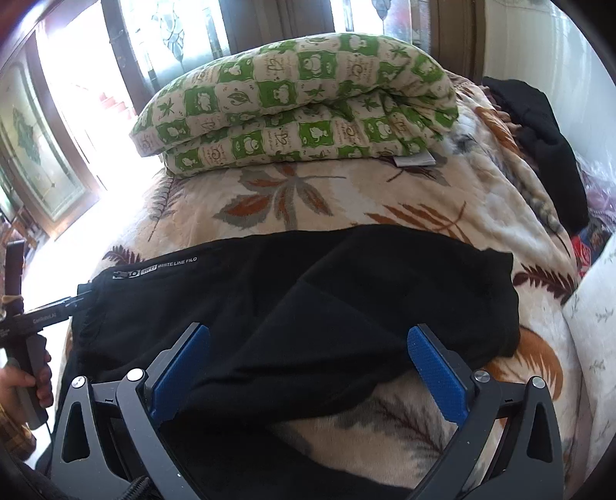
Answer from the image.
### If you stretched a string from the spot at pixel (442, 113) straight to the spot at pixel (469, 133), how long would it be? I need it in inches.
3.5 inches.

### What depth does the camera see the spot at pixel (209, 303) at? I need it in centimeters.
20.1 centimeters.

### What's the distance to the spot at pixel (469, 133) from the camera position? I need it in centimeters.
27.6 centimeters.

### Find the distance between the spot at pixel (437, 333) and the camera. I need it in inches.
6.1 inches.

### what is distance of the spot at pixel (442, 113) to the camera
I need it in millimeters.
237 millimeters.

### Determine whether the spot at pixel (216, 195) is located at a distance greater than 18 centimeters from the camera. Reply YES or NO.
YES.

